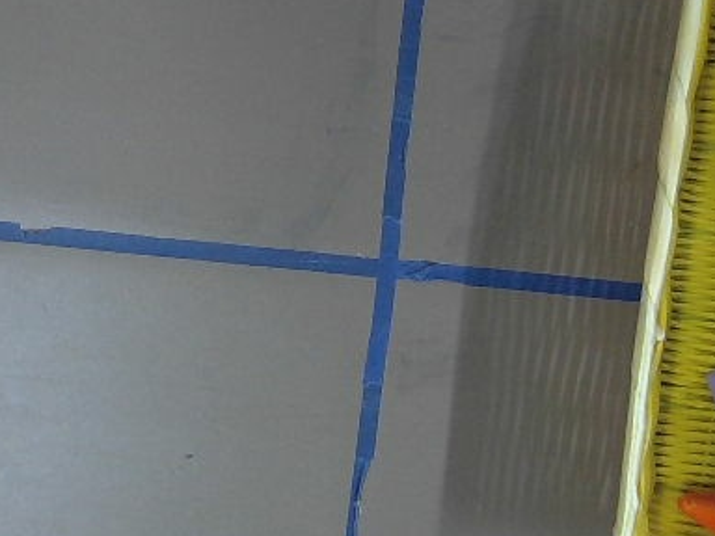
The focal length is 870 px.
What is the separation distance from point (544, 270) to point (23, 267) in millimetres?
270

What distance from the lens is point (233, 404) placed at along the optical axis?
0.451m

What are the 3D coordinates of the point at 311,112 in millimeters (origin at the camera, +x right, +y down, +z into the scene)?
(-23, -79, 442)

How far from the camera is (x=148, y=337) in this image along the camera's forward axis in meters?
0.444

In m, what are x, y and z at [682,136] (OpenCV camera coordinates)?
(0.142, -0.057, 0.389)

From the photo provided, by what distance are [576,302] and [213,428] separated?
0.202m

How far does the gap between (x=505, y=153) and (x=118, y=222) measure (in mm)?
202

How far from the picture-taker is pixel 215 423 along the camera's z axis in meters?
0.451

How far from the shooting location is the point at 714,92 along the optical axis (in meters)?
0.450

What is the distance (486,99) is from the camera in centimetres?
44.8

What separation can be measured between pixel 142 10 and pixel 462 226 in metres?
0.196

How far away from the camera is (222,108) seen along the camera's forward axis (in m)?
0.438

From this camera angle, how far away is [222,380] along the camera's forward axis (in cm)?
44.9

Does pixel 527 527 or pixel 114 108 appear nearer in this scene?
pixel 114 108

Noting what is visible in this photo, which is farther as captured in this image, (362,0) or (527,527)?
(527,527)

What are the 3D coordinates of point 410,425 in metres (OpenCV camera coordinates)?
(0.028, 0.084, 0.459)

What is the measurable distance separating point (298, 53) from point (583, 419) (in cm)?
24.3

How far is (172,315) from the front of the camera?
44.5 cm

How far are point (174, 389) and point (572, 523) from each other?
226mm

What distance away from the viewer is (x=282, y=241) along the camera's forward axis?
1.463ft
